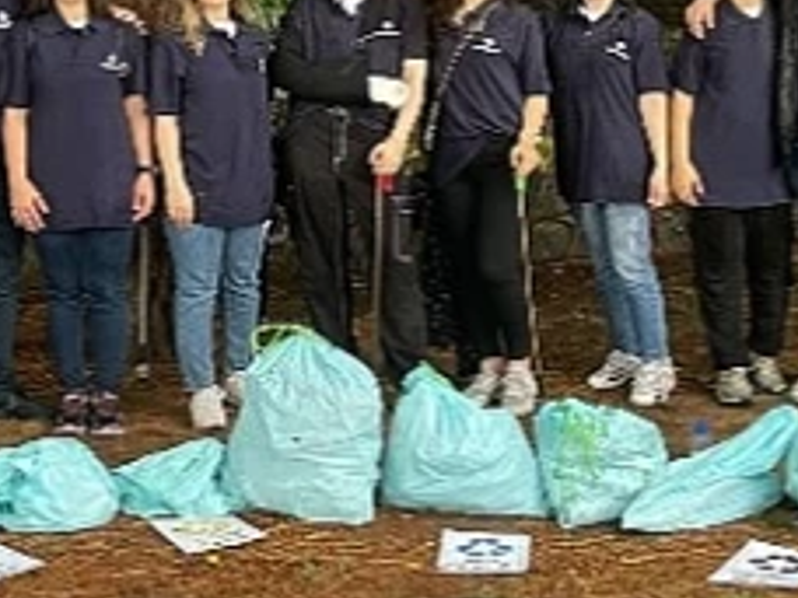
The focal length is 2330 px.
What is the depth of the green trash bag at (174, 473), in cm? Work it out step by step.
Edges: (113, 476), (224, 476)
Actual size ≈ 29.5 cm
Size in pixels = 224 - 113 = 111 px
Distance from the camera = focal length * actual size / size in pixels = 2330 * 29.5 / 111 = 619.2 cm
